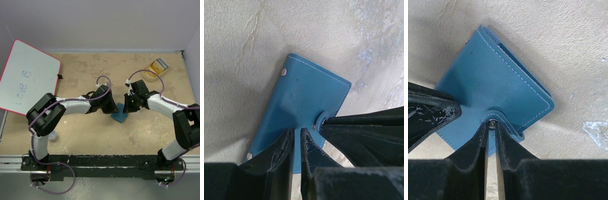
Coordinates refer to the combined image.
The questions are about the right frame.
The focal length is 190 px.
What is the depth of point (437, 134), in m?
0.19
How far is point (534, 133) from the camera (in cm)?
16.6
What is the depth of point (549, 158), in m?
0.17
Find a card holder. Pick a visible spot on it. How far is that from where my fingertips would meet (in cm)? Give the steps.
Where the fingertips would meet: at (491, 125), depth: about 15.0 cm
Card holder: at (492, 82), depth: about 14.0 cm
Ahead = object depth - fingertip depth = 14.0 - 15.0 = -1.0 cm
Right of the fingertips: about 0.1 cm
Down from the fingertips: about -3.3 cm
Total distance = sqrt(ahead^2 + right^2 + down^2) = sqrt((-1.0)^2 + 0.1^2 + (-3.3)^2) = 3.4 cm
